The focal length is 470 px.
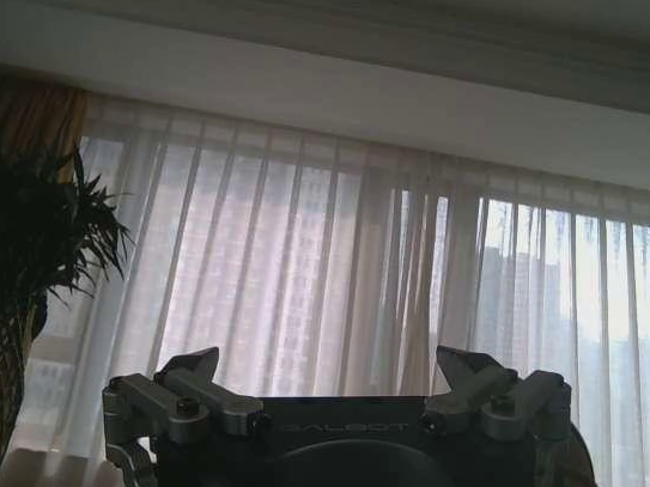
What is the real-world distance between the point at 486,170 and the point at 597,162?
1.911ft

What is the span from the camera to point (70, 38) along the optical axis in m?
1.97

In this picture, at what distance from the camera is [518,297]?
105.00 inches

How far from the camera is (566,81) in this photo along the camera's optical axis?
6.316 feet

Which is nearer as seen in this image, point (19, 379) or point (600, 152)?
point (19, 379)

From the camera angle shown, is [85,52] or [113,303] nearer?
[85,52]

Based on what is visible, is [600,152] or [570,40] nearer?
[570,40]

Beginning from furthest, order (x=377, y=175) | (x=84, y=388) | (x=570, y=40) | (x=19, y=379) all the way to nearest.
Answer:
1. (x=377, y=175)
2. (x=84, y=388)
3. (x=570, y=40)
4. (x=19, y=379)

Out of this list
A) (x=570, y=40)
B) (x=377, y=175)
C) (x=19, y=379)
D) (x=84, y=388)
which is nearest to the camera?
(x=19, y=379)

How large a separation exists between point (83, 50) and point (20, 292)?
1.11 meters

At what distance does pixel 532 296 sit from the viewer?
8.786 ft

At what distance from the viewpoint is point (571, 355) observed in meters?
2.62

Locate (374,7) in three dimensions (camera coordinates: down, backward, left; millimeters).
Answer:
(-917, -1845, -190)

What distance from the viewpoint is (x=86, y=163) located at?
250.0cm

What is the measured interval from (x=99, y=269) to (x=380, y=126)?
161.7 centimetres

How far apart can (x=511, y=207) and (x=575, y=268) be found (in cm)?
49.2

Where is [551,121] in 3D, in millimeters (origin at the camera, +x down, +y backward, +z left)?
(-535, -2104, -989)

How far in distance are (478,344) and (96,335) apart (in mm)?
1982

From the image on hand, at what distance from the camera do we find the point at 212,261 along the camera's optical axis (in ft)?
8.13

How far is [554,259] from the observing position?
2.75m

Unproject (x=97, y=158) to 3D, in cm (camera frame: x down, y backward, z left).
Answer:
(-46.8, -254.4, 125.3)

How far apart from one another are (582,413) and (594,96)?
64.06 inches

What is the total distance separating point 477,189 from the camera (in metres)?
2.79
